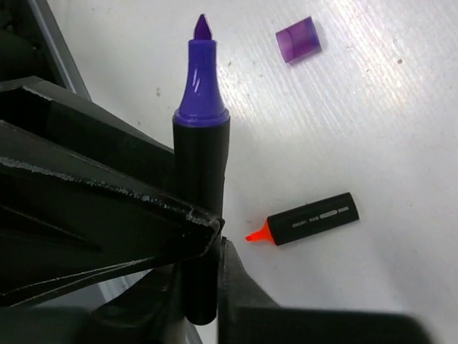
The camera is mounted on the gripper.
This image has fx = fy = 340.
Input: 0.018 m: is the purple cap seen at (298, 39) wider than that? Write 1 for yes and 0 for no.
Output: 1
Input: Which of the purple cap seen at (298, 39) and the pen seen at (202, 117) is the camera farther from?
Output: the purple cap
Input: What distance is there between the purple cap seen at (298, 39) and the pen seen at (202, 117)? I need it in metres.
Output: 0.224 m
